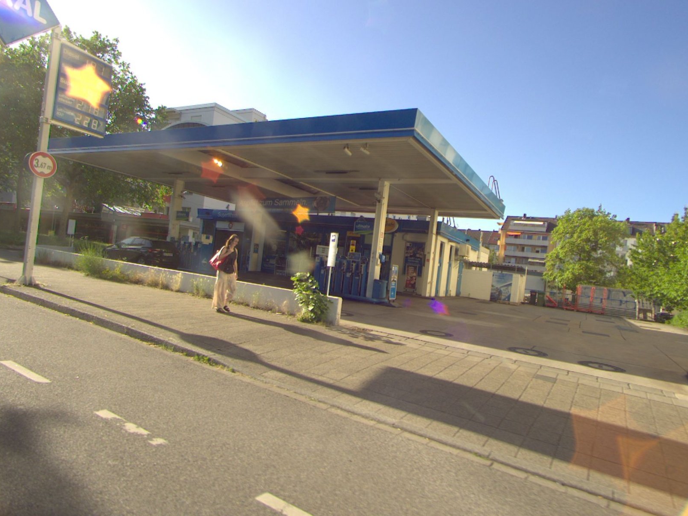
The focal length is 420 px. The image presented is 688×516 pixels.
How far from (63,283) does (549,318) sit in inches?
694

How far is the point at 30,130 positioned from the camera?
31308 millimetres

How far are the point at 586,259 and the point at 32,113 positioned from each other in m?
50.0

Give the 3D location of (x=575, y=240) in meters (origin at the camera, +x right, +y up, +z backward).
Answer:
(22.78, 1.66, -41.43)

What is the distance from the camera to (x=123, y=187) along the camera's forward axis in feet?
127

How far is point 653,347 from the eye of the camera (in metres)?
11.9

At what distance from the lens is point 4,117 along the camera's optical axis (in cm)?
2987

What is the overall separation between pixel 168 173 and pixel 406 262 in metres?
12.8

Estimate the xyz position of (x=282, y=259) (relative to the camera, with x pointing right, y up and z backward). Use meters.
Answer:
(-3.89, -0.14, -26.92)

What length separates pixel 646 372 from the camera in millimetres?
8020

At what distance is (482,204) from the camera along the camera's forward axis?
60.7 feet

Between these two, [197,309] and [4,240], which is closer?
[197,309]

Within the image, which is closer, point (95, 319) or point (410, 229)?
point (95, 319)

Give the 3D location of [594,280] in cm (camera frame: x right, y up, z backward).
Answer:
(2486, -218, -4169)

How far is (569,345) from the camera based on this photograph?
10.3m

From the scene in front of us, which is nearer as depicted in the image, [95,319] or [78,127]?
[95,319]

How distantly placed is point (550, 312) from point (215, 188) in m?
19.3

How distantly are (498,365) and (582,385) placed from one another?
1.32m

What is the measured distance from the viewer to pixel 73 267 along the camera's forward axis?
15661mm

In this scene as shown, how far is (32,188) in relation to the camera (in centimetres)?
5589

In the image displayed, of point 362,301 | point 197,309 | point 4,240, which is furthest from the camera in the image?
point 4,240

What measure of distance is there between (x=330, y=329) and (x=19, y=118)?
31.0 metres

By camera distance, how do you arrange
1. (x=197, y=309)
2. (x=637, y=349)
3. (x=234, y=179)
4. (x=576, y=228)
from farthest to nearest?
1. (x=576, y=228)
2. (x=234, y=179)
3. (x=637, y=349)
4. (x=197, y=309)
